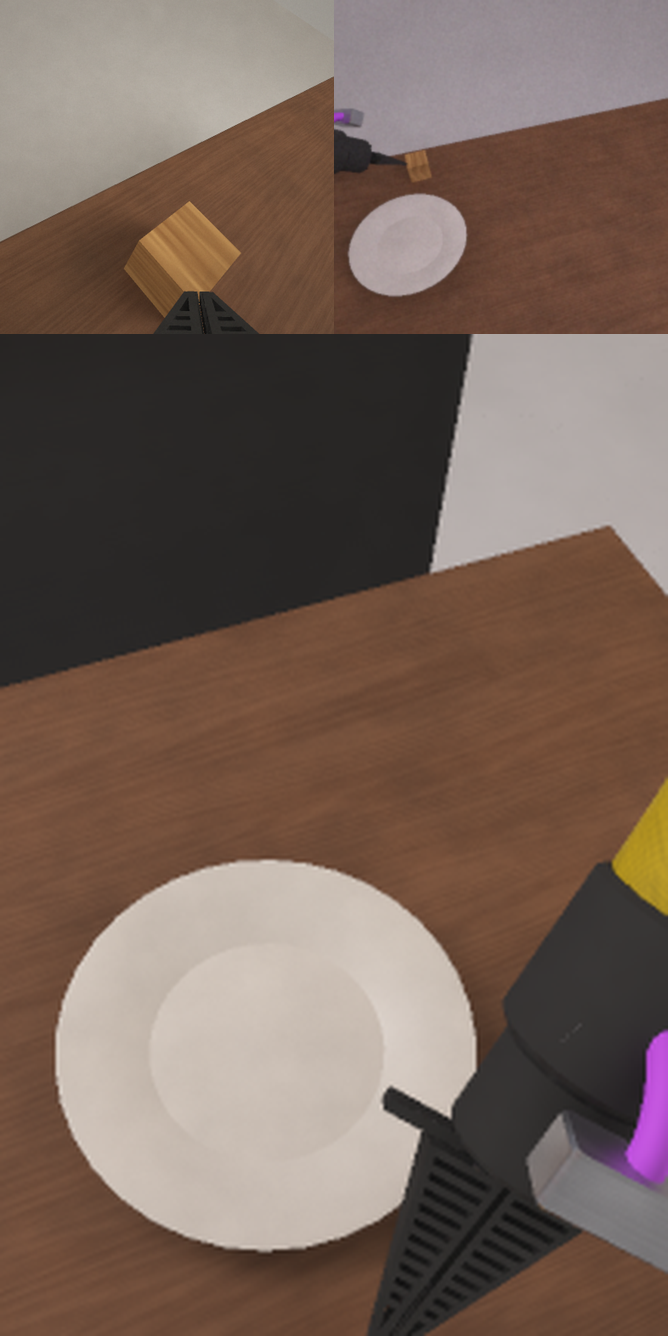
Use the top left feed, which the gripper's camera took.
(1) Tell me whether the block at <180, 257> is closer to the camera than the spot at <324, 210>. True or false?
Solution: true
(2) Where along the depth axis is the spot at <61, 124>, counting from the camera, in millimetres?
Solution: 1142mm
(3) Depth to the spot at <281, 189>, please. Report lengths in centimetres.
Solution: 26.1cm
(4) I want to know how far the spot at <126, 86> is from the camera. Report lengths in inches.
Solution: 57.6in
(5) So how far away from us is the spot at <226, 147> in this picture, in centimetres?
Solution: 27.7cm
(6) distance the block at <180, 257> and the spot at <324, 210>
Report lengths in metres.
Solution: 0.199m
